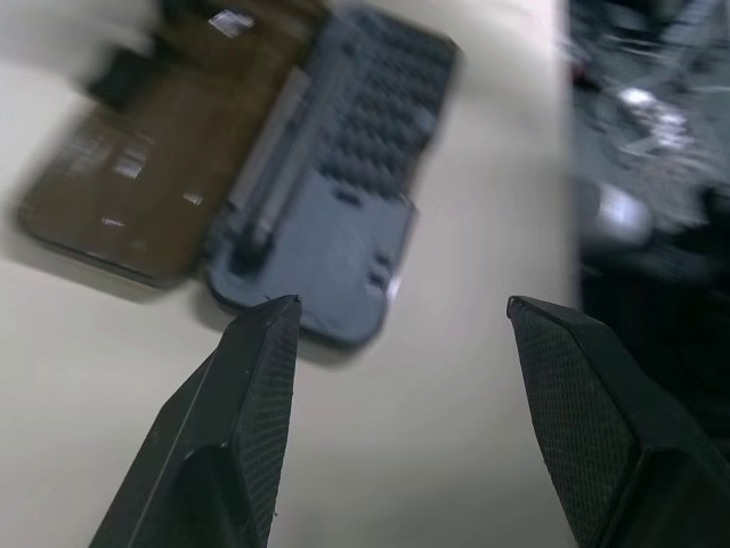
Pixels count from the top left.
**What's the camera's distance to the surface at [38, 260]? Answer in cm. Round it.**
Its depth is about 19 centimeters.

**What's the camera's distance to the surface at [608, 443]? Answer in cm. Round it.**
Its depth is about 6 centimeters.

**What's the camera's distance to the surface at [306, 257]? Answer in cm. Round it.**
Its depth is about 21 centimeters.

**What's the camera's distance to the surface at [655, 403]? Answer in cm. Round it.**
Its depth is about 6 centimeters.

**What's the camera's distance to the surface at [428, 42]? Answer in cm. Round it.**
Its depth is about 28 centimeters.

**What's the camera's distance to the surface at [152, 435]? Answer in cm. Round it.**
Its depth is about 6 centimeters.

